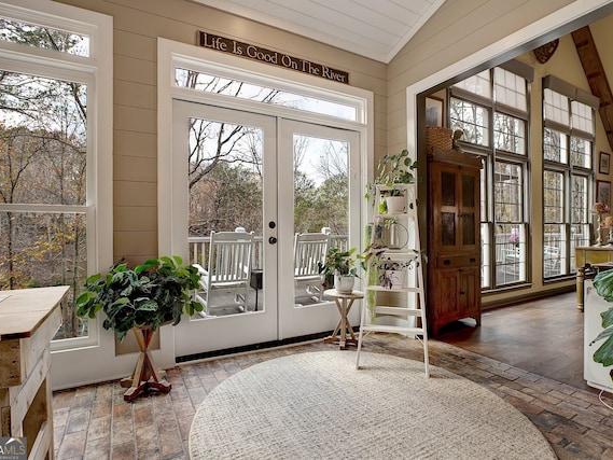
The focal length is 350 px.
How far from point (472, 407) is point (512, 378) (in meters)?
0.71

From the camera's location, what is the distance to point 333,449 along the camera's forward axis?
1.73 m

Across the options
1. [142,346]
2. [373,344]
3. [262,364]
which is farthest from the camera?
[373,344]

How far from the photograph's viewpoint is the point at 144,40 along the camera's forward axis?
2.66 m

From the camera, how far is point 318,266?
349 centimetres

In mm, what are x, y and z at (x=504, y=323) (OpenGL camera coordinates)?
(2332, -1103, -4139)

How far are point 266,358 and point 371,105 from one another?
276cm

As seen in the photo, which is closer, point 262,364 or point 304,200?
point 262,364

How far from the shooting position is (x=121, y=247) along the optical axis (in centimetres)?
258

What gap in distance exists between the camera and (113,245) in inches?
100

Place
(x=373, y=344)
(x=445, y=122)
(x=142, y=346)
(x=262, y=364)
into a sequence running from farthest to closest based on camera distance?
(x=445, y=122)
(x=373, y=344)
(x=262, y=364)
(x=142, y=346)

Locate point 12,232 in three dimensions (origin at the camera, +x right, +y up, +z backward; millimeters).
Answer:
(-1976, -14, -2326)

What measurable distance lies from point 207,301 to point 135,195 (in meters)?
1.05

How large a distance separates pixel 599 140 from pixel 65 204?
8811 mm

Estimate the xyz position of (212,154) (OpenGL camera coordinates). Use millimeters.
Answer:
(-815, 656, -3030)

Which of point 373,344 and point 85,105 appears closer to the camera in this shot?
point 85,105

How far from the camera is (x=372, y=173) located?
3.78m

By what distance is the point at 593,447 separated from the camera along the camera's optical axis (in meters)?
1.80

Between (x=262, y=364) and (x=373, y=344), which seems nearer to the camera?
(x=262, y=364)

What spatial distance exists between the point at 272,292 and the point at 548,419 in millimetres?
2196

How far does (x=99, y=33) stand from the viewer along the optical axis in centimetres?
250

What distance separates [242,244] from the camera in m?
3.12

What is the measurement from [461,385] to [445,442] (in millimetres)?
757
